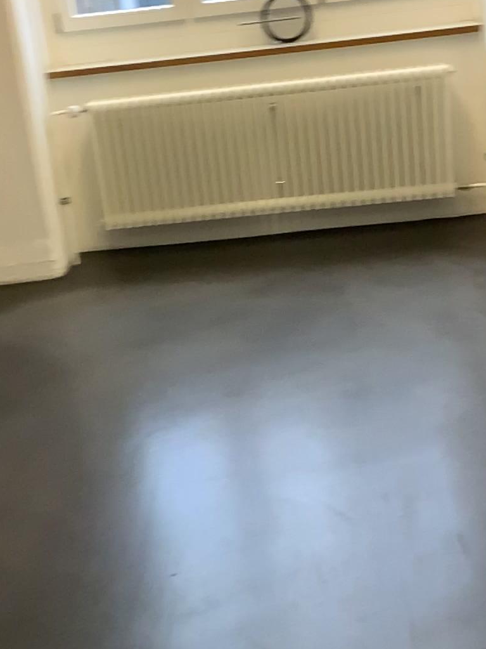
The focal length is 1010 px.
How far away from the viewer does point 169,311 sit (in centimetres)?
402

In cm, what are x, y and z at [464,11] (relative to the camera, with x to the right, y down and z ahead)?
(99, -139, 437)

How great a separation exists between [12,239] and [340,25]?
1770 millimetres

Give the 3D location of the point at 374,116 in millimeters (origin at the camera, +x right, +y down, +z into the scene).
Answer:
(591, -933, 4472)

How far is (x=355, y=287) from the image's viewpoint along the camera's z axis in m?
4.03

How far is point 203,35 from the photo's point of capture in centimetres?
459

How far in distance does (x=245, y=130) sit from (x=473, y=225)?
1.12 meters

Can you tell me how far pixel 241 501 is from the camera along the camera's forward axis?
2662 millimetres

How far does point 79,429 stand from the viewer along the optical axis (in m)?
3.13

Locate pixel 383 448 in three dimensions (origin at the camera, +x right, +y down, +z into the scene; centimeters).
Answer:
(39, 34, 282)

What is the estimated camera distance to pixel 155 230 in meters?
4.67

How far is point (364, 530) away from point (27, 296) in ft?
7.71

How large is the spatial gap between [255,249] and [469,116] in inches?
45.0

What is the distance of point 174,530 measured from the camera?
8.45ft

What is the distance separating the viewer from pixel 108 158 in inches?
177

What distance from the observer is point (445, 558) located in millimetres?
2338
